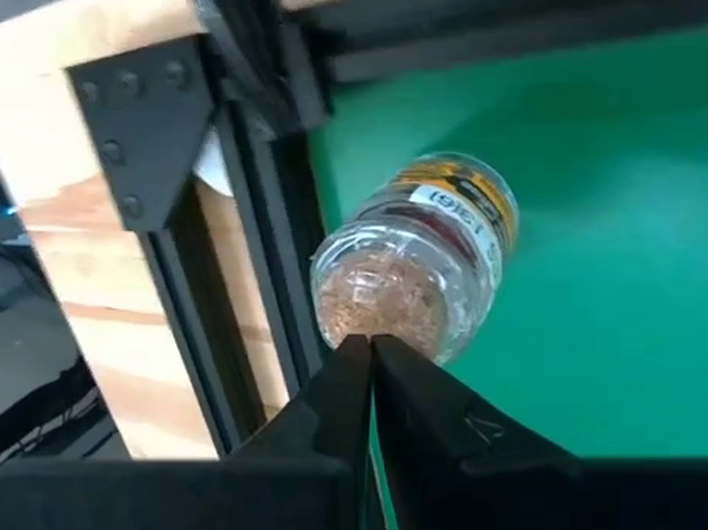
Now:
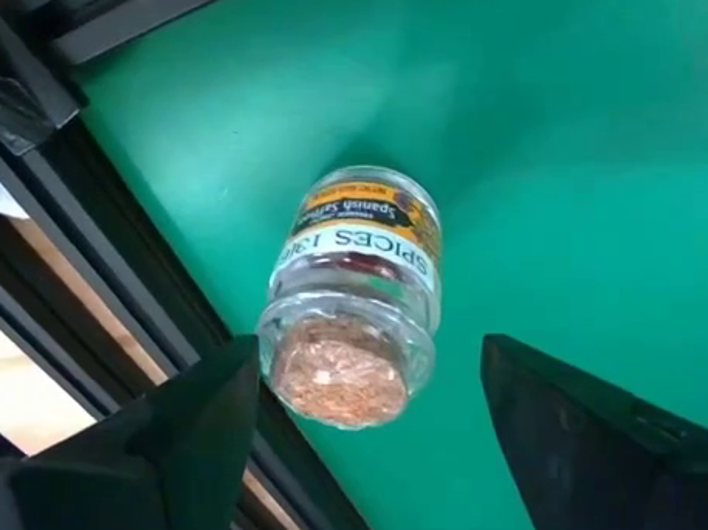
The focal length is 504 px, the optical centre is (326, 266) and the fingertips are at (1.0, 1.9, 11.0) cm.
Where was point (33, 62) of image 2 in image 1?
[307, 70]
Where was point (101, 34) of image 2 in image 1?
[370, 63]
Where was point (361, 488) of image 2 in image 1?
out of view
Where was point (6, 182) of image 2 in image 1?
[229, 160]
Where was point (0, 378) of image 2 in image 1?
[122, 328]
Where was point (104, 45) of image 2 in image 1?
[369, 72]
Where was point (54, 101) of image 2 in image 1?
[308, 105]
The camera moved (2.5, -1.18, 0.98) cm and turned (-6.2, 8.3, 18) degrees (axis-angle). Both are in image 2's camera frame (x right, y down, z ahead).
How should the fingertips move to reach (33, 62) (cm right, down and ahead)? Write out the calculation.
Same point in image 1: (307, 70)
Lens distortion: small
With the camera's turn undone = (307, 70) rotated by (6.2, -8.3, -18) degrees = (158, 28)
Shift in x = 158 - 33 = 125 px
Pixels from centre = 158 - 326 = -168 px
Depth = (focal length × move right - pixels from centre × move ahead) / shift = (504 × 2.5 - (-168) × 0.98) / 125 = (1260 - (-164.64)) / 125 = 1424.64 / 125 = 11.4 cm
Right of the camera = (x - centre x) × depth / focal length = (33 - 326) × 11.4 / 504 = -6.6 cm
Down from the camera = (y - centre y) × depth / focal length = (62 - 266) × 11.4 / 504 = -4.6 cm
Offset = (right, down, depth) - fingertips = (-6.6, -4.6, 11.4) - (1.0, 1.9, 11.0) = (-7.6, -6.5, 0.4) cm
Between the fingers? no
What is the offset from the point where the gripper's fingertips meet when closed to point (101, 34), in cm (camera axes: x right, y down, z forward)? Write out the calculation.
Same point in image 1: (370, 63)
Lens distortion: small
With the camera's turn undone = (370, 63) rotated by (6.2, -8.3, -18) degrees = (221, 3)
Shift in x = 221 - 101 = 120 px
Pixels from centre = 221 - 326 = -105 px
Depth = (focal length × move right - pixels from centre × move ahead) / shift = (504 × 2.5 - (-105) × 0.98) / 120 = (1260 - (-102.9)) / 120 = 1362.9 / 120 = 11.4 cm
Right of the camera = (x - centre x) × depth / focal length = (101 - 326) × 11.4 / 504 = -5.1 cm
Down from the camera = (y - centre y) × depth / focal length = (34 - 266) × 11.4 / 504 = -5.2 cm
Offset = (right, down, depth) - fingertips = (-5.1, -5.2, 11.4) - (1.0, 1.9, 11.0) = (-6.1, -7.1, 0.4) cm
Between the fingers? no
